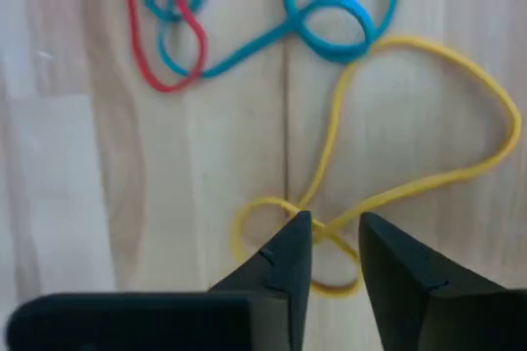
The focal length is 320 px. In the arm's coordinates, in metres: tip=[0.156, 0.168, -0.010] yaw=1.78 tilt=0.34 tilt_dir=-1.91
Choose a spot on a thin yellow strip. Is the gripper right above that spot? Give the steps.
Thin yellow strip: pixel (326, 230)
Where the gripper would land: (342, 226)
Gap right in the image ≈ -0.006 m
Gap up in the image ≈ -0.003 m
Image right, in the arm's axes = (cos(yaw), sin(yaw)) = (cos(1.78), sin(1.78)) = (-0.208, 0.978)
Image up, in the arm's axes = (-sin(yaw), cos(yaw)) = (-0.978, -0.208)
Move = gap right · image right + gap up · image up = -0.006 · (-0.208, 0.978) + (-0.003) · (-0.978, -0.208) = (0.004, -0.005) m
New position = tip + move = (0.156, 0.168) + (0.004, -0.005) = (0.160, 0.163) m
Length of the move = √(0.004² + (-0.005)²) = 0.006 m
Lined up (within 0.02 m)? 0.006 < 0.02, so yes
